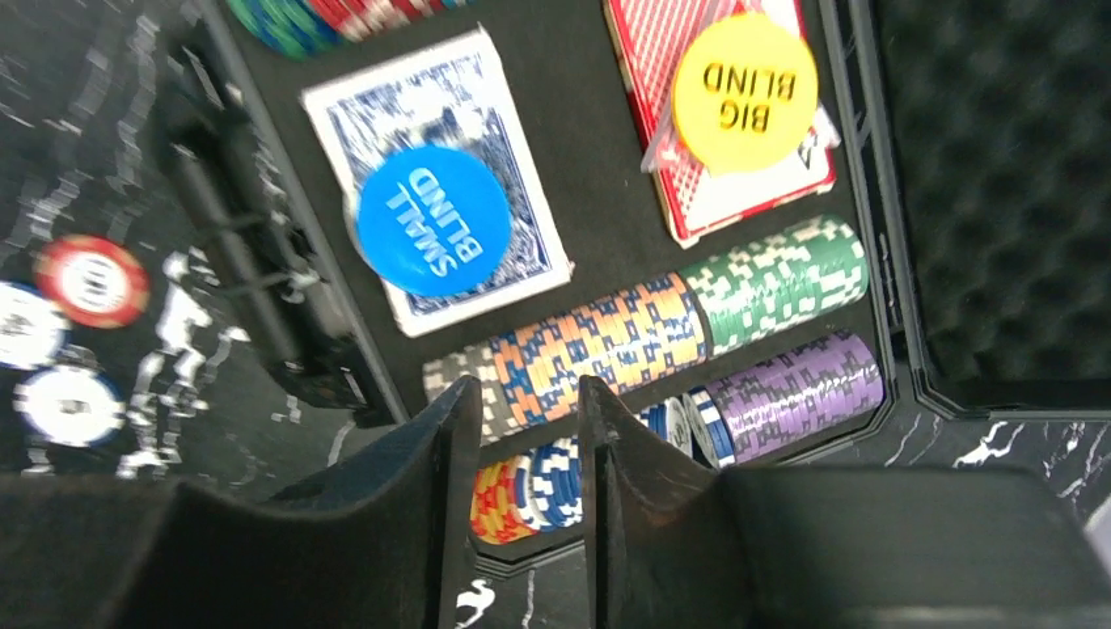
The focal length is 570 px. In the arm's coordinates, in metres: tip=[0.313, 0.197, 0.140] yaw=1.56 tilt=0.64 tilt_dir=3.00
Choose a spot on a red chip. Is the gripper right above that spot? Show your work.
Red chip: pixel (91, 275)
Where the gripper would land: (513, 321)
Offset right in the picture ≈ -0.180 m
Offset up in the picture ≈ 0.014 m
Picture right, in the arm's axes = (cos(yaw), sin(yaw)) = (cos(1.56), sin(1.56)) = (0.011, 1.000)
Picture up, in the arm's axes = (-sin(yaw), cos(yaw)) = (-1.000, 0.011)
Move = offset right × picture right + offset up × picture up = -0.180 × (0.011, 1.000) + 0.014 × (-1.000, 0.011) = (-0.016, -0.180) m
Goal = tip + move = (0.313, 0.197) + (-0.016, -0.180) = (0.297, 0.017) m
Length of the move = √((-0.016)² + (-0.180)²) = 0.181 m
Lined up (within 0.02 m)? 0.181 ≥ 0.02, so no
